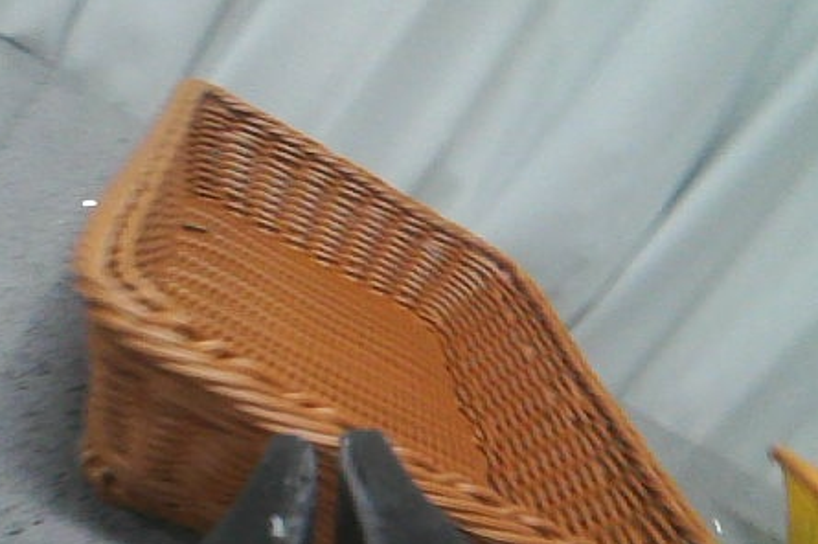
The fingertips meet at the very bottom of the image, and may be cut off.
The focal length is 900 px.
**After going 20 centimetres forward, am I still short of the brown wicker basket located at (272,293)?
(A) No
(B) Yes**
(B) Yes

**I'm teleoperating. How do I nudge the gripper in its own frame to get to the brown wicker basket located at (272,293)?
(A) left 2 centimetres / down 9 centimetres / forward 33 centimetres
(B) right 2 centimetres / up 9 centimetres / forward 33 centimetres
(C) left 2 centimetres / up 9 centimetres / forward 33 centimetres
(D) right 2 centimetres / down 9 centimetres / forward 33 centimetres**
(A) left 2 centimetres / down 9 centimetres / forward 33 centimetres

